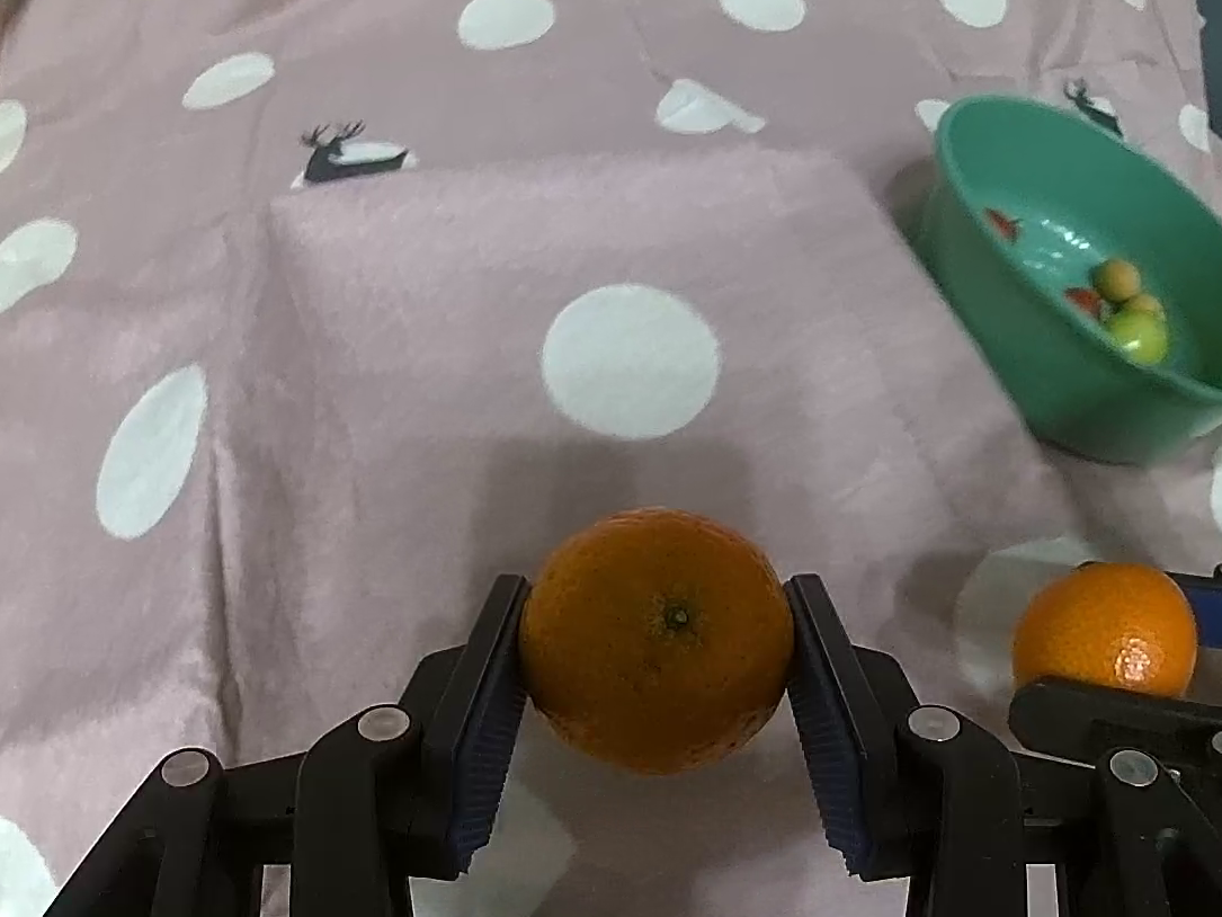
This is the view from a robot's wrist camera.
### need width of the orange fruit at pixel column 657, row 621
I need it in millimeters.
Best guess: 40 mm.

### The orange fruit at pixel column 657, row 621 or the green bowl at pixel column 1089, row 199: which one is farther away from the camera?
The green bowl.

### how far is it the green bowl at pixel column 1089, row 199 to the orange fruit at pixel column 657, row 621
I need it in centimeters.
Best guess: 39.2 cm.

